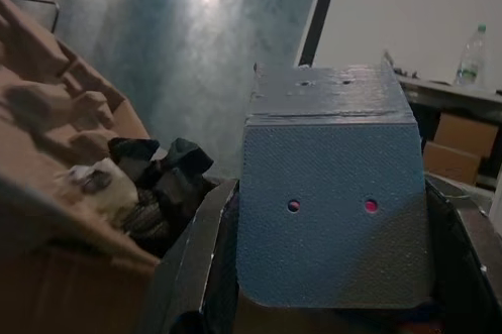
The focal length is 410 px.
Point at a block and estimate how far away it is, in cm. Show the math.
Pixel: (334, 218)
Endpoints: (240, 194), (423, 182)
Size in pixels = √((423 - 240)² + (194 - 182)²) = 183 px
Real size ≈ 4.3 cm
Depth = focal length × real size / size in pixels = 410 × 4.3 / 183 = 9.6 cm
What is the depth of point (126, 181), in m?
0.28
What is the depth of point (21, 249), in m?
0.23
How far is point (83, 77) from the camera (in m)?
0.50
